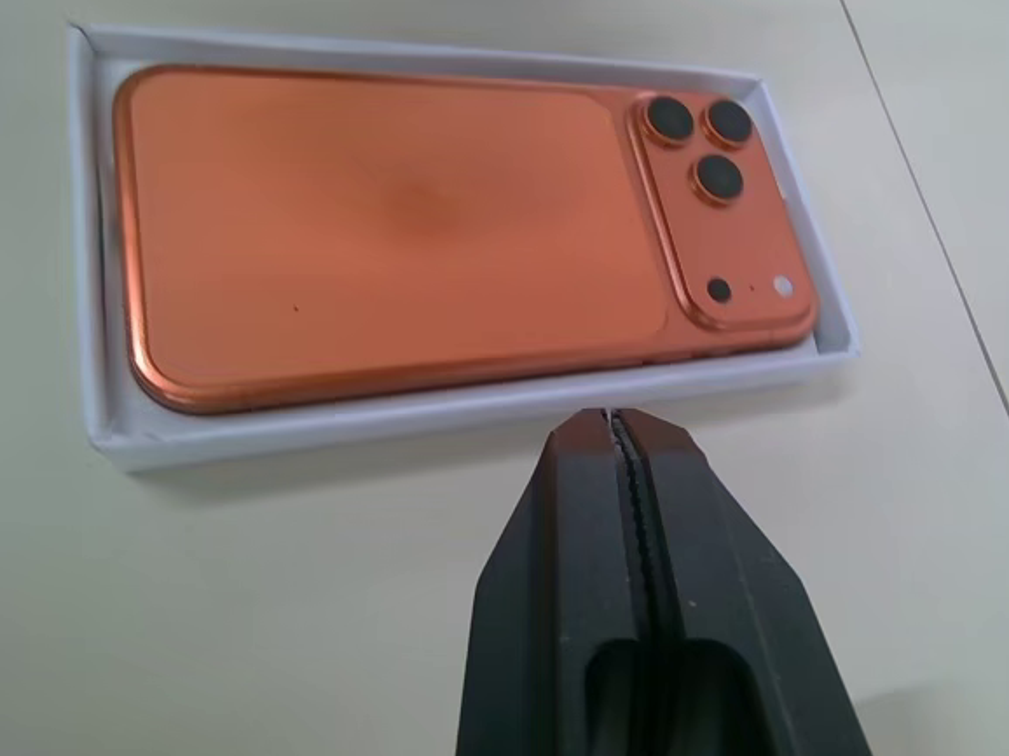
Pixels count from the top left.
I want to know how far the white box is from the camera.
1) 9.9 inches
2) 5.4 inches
2) 5.4 inches
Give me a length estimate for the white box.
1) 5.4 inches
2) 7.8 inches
2) 7.8 inches
